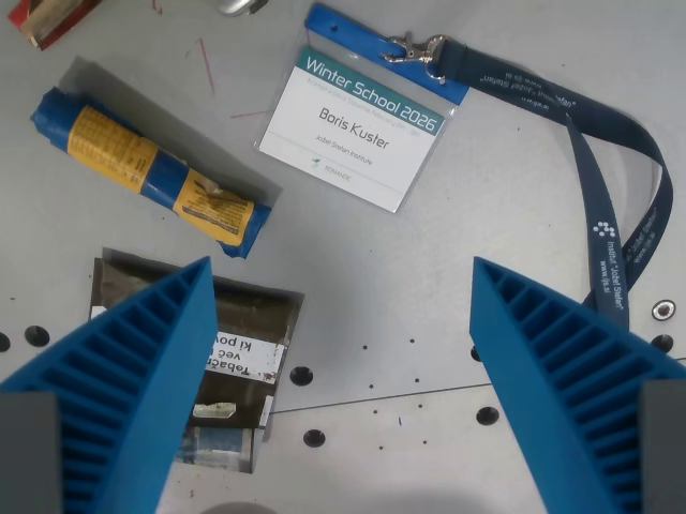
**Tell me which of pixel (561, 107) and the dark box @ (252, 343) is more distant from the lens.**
The dark box @ (252, 343)

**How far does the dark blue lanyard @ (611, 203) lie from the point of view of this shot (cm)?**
~43.0 cm

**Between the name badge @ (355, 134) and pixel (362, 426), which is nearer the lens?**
The name badge @ (355, 134)

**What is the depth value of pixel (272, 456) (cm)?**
~53.1 cm

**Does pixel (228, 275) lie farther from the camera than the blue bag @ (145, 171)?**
Yes

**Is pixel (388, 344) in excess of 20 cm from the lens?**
Yes

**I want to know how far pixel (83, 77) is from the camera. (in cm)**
~40.6 cm

